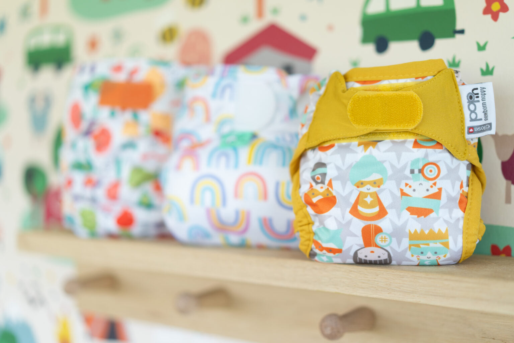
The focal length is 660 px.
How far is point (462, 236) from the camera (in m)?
0.528
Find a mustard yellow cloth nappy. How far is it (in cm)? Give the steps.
Pixel: (387, 169)
Edges: (387, 263), (391, 66)
Span in the image = √((391 − 387)² + (263 − 66)²) = 197 px
Real span ≈ 16.2 cm
Depth = focal length × real span ÷ span in the image = 660 × 16.2 ÷ 197 = 54.3 cm
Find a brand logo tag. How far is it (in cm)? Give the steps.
Pixel: (478, 109)
Edges: (476, 83), (481, 136)
Span in the image = √((481 − 476)² + (136 − 83)²) = 53 px
Real span ≈ 4.3 cm
Depth = focal length × real span ÷ span in the image = 660 × 4.3 ÷ 53 = 53.5 cm
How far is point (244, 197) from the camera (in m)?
0.622
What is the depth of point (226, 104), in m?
0.677
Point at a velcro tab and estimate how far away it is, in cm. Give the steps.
Pixel: (385, 110)
Edges: (347, 109), (422, 110)
Span in the image = √((422 − 347)² + (110 − 109)²) = 75 px
Real span ≈ 6.2 cm
Depth = focal length × real span ÷ span in the image = 660 × 6.2 ÷ 75 = 54.6 cm
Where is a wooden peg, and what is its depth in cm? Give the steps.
Pixel: (347, 323)
Edges: (320, 329), (374, 316)
Span in the image = √((374 − 320)² + (329 − 316)²) = 56 px
Real span ≈ 4.9 cm
Depth = focal length × real span ÷ span in the image = 660 × 4.9 ÷ 56 = 57.8 cm
